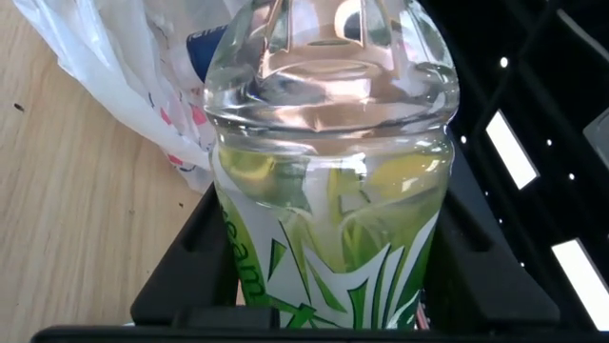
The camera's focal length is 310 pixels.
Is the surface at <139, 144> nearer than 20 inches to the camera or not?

yes

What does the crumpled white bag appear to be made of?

It appears to be made of thin plastic.

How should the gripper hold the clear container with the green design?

Gently, without squeezing it hard

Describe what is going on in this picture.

A clear container with a green and white printed design is close to the camera, in front of dark gripper parts. Behind it on the left is a light wood-grain surface with a white plastic bag on it. The right side is mostly black, with some bright white patches.

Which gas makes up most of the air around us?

Nitrogen

